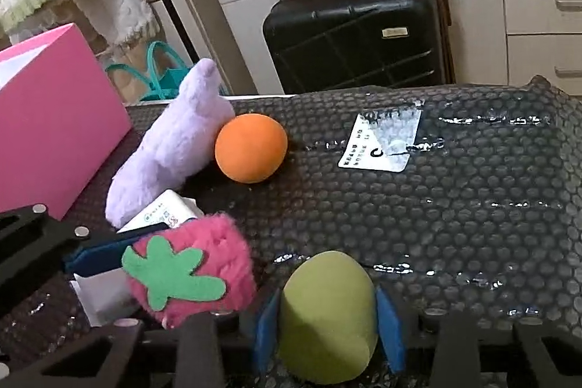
Query: Set the gripper width for the orange foam ball: how wide is it? Tell me briefly.
Result: Around 1.6 in, I'd say.
Query: Which is the more distant of the lilac plush toy and the olive-green foam egg? Answer in a sentence.
Result: The lilac plush toy lies farther out.
Query: How far is the orange foam ball from where the picture was taken? Answer in a sentence.
Result: That's 9.3 in.
Query: Which object lies further away from the lens, the black suitcase or the open pink box? Tell me briefly.
Result: Farther: the black suitcase
Query: In terms of distance to the camera, which is greater: the black bubble-wrap sheet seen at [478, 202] or the white printed label? Tell me briefly.
Result: The white printed label, I'd say.
